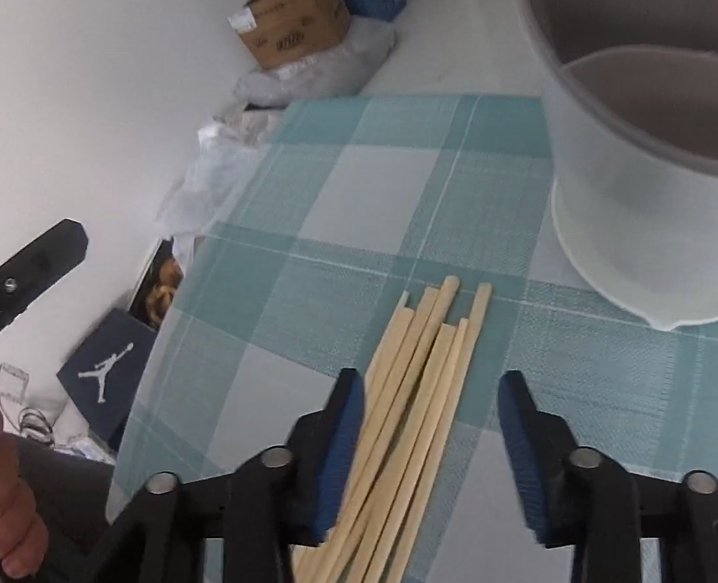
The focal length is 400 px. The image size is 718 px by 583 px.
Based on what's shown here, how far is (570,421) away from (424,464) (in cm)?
6.2

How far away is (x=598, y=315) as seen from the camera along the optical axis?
0.15m

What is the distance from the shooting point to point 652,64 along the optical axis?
0.216 feet

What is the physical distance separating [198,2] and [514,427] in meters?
1.20

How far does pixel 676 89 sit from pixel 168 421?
0.29 meters

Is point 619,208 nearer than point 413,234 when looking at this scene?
Yes

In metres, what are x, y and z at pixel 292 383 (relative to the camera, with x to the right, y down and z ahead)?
(-0.035, 0.047, 0.200)

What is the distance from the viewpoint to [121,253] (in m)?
0.90

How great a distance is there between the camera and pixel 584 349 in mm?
144

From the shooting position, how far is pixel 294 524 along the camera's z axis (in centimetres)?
6.6

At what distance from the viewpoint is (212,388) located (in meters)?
0.22

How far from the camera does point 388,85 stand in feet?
3.10

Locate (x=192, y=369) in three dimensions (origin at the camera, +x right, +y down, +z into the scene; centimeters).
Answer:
(-10.7, 4.9, 23.5)

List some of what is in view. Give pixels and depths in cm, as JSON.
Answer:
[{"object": "teal checked tablecloth", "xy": [648, 397], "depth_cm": 12.3}, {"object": "grey divided utensil holder", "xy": [694, 137], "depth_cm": 6.7}]

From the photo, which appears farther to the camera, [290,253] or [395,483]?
[290,253]

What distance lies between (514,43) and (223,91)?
2.659ft

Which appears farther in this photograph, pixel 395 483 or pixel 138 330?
pixel 138 330

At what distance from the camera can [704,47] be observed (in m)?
0.07
